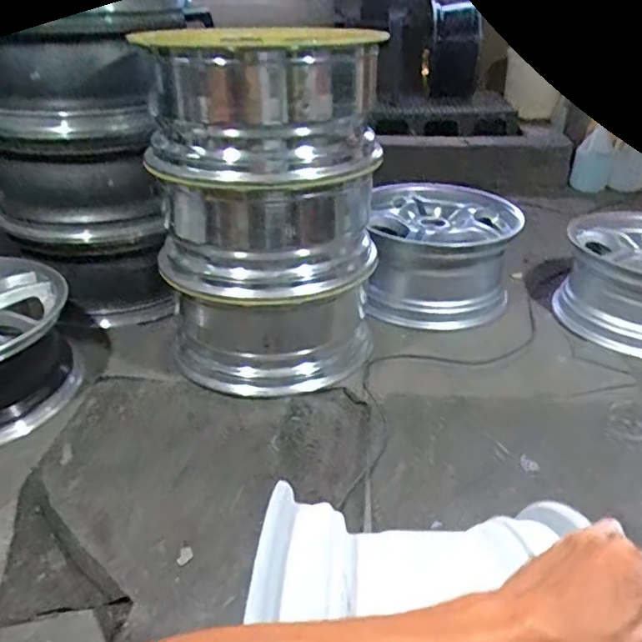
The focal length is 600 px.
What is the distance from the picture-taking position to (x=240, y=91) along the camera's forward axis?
1.051 meters

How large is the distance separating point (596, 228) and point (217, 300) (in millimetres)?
1007

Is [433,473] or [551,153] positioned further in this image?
[551,153]

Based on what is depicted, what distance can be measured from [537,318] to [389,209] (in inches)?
19.20

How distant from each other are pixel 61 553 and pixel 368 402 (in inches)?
23.78

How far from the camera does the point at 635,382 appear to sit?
129.5cm

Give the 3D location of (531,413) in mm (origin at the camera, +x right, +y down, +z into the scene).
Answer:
(417, 184, 1188)

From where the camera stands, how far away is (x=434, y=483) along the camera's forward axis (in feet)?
3.405

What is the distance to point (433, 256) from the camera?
1.487m

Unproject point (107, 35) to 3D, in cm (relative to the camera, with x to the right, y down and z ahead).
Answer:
(-44.9, -60.0, 125.9)

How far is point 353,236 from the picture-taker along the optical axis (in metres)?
1.216

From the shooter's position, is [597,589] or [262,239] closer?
[597,589]

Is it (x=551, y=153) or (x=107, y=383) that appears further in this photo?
(x=551, y=153)

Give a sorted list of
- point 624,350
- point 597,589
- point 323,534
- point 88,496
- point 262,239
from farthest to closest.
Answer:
point 624,350 > point 262,239 > point 88,496 > point 323,534 > point 597,589

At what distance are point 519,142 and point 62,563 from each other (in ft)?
7.276

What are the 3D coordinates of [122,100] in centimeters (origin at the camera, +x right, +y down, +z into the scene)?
(-49.1, -54.4, 147.8)

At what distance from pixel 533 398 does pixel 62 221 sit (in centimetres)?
113.5

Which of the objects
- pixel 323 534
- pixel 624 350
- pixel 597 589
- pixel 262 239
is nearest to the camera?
pixel 597 589

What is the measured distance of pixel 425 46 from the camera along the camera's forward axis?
8.735 ft

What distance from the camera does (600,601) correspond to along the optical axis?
0.327m

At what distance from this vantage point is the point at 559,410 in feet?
3.945

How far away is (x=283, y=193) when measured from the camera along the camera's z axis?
1.114 metres

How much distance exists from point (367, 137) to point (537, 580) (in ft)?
3.159
